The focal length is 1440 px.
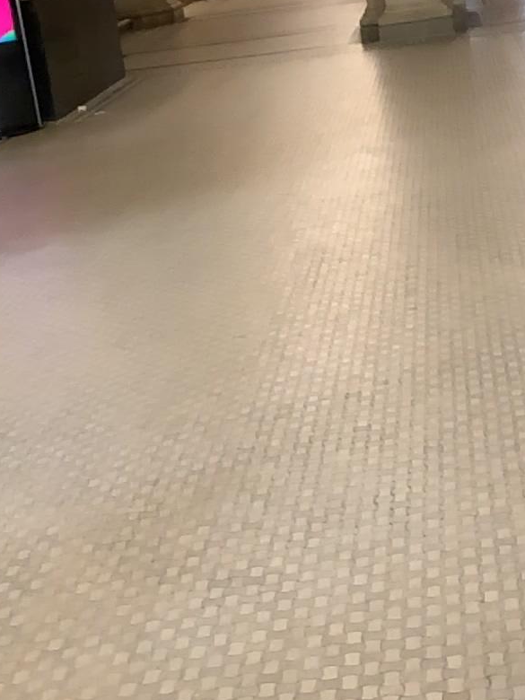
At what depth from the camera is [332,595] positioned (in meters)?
3.07

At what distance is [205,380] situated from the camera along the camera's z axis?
14.7 ft

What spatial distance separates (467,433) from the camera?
12.5 feet

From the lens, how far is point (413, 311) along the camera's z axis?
4810 millimetres

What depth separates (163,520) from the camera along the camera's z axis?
355 centimetres

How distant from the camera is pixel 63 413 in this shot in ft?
14.4
